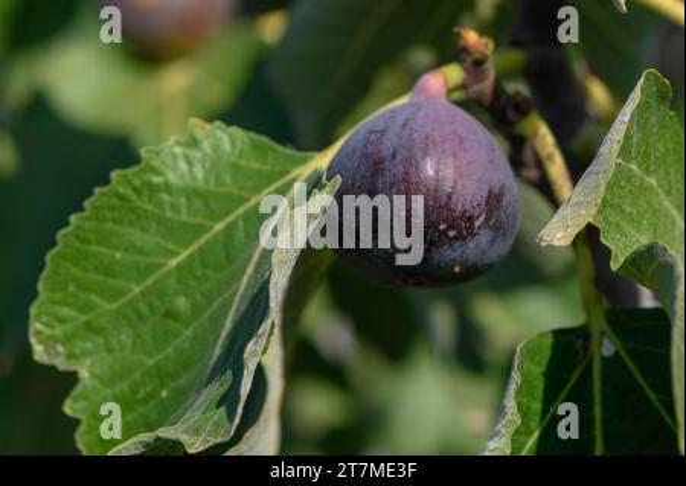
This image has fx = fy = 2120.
Distance of the surface at (168,375) from the lens? -> 53.8cm
How far apart, point to point, are the surface at (195,130) and the small unripe fig at (442,182)? -> 10.0cm
The surface at (83,314) is how far from the camera? -> 55.8cm
Along the viewing direction, how far away is the small unripe fig at (442,182)? -> 48.4cm
